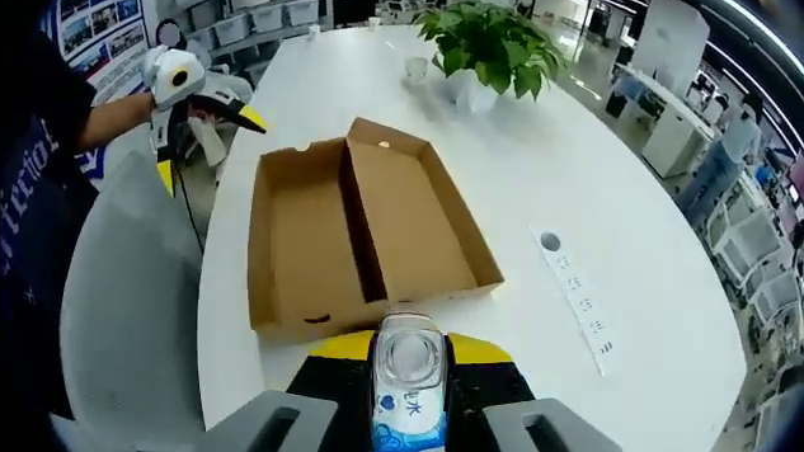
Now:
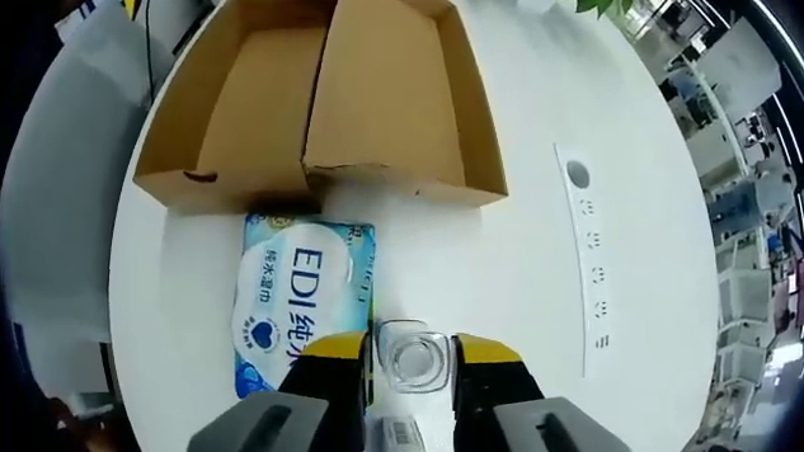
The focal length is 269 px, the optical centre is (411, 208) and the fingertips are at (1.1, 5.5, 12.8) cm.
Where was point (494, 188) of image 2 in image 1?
[495, 280]
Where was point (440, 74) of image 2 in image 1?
[434, 204]
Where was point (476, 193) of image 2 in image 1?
[486, 287]
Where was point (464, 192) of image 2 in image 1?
[478, 289]
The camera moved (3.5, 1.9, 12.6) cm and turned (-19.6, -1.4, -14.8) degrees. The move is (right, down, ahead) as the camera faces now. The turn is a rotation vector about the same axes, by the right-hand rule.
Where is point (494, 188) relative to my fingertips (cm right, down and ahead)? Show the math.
Same point in image 1: (495, 280)
Lens distortion: too large to triangulate
Depth by eye ≈ 22.6 cm
Right of the camera ≈ 7.2 cm
Down from the camera ≈ -1.8 cm
Offset = (right, down, depth) - fingertips = (7.2, -1.8, 22.6) - (1.1, 5.5, 12.8) = (6.1, -7.3, 9.8) cm
Would closing now pinch that exact spot? no
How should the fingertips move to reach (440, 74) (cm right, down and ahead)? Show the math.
Same point in image 1: (434, 204)
Lens distortion: too large to triangulate
Depth by eye ≈ 28.2 cm
Right of the camera ≈ 3.3 cm
Down from the camera ≈ -15.6 cm
Offset = (right, down, depth) - fingertips = (3.3, -15.6, 28.2) - (1.1, 5.5, 12.8) = (2.2, -21.1, 15.4) cm
Would closing now pinch that exact spot? no
